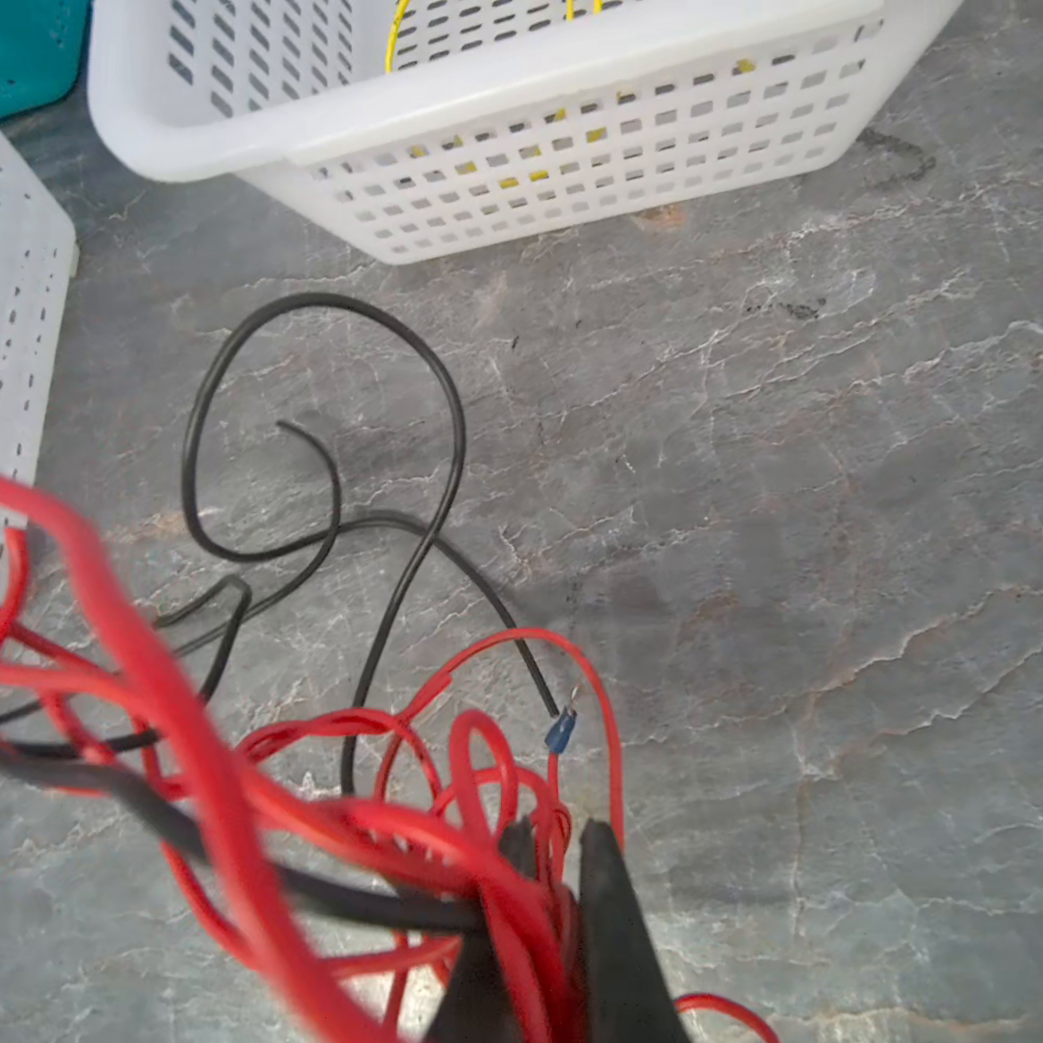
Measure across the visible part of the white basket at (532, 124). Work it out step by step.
Physical span ≈ 23.0 cm
Edge pixels: (98, 131), (859, 131)
Apparent span = 859 − 98 = 761 px
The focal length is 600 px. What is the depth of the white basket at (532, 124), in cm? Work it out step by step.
Depth = focal length × physical span / apparent span = 600 × 23.0 / 761 = 18.1 cm
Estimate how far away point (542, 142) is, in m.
0.179
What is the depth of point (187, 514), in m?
0.251
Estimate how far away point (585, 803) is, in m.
0.200
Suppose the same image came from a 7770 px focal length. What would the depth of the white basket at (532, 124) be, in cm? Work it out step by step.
Depth = focal length × physical span / apparent span = 7770 × 23.0 / 761 = 234.8 cm
